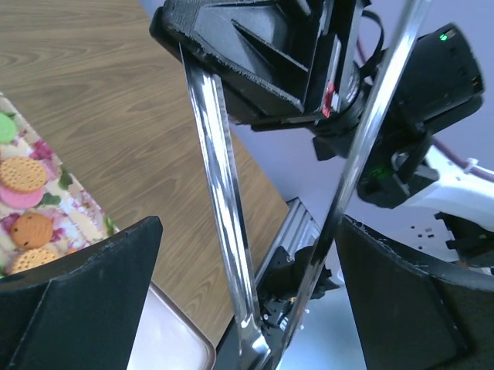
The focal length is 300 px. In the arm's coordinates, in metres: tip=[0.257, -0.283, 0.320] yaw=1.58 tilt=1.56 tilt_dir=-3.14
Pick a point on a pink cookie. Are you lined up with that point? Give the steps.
Pink cookie: at (18, 200)
Going straight down, the gripper lands at: (245, 223)
Error right in the image ≈ -0.083 m
Error up in the image ≈ 0.127 m
Image right, in the arm's axes = (cos(yaw), sin(yaw)) = (cos(1.58), sin(1.58)) = (-0.009, 1.000)
Image up, in the arm's axes = (-sin(yaw), cos(yaw)) = (-1.000, -0.009)
Move = error right · image right + error up · image up = -0.083 · (-0.009, 1.000) + 0.127 · (-1.000, -0.009) = (-0.126, -0.084) m
New position = tip + move = (0.257, -0.283) + (-0.126, -0.084) = (0.131, -0.367) m
Length of the move = √((-0.126)² + (-0.084)²) = 0.151 m
Lined up (within 0.02 m)? 0.151 ≥ 0.02, so no
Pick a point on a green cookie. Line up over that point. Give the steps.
Green cookie: at (8, 125)
Going straight down, the gripper lands at: (245, 223)
Error right in the image ≈ -0.133 m
Error up in the image ≈ 0.217 m
Image right, in the arm's axes = (cos(yaw), sin(yaw)) = (cos(1.58), sin(1.58)) = (-0.009, 1.000)
Image up, in the arm's axes = (-sin(yaw), cos(yaw)) = (-1.000, -0.009)
Move = error right · image right + error up · image up = -0.133 · (-0.009, 1.000) + 0.217 · (-1.000, -0.009) = (-0.216, -0.135) m
New position = tip + move = (0.257, -0.283) + (-0.216, -0.135) = (0.041, -0.418) m
Length of the move = √((-0.216)² + (-0.135)²) = 0.255 m
Lined up already (within 0.02 m)? 0.255 ≥ 0.02, so no
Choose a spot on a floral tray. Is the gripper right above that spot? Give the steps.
Floral tray: at (81, 223)
Going straight down, the gripper lands at: (245, 223)
Error right in the image ≈ -0.008 m
Error up in the image ≈ 0.133 m
Image right, in the arm's axes = (cos(yaw), sin(yaw)) = (cos(1.58), sin(1.58)) = (-0.009, 1.000)
Image up, in the arm's axes = (-sin(yaw), cos(yaw)) = (-1.000, -0.009)
Move = error right · image right + error up · image up = -0.008 · (-0.009, 1.000) + 0.133 · (-1.000, -0.009) = (-0.133, -0.009) m
New position = tip + move = (0.257, -0.283) + (-0.133, -0.009) = (0.124, -0.292) m
Length of the move = √((-0.133)² + (-0.009)²) = 0.133 m
Lined up (within 0.02 m)? 0.133 ≥ 0.02, so no
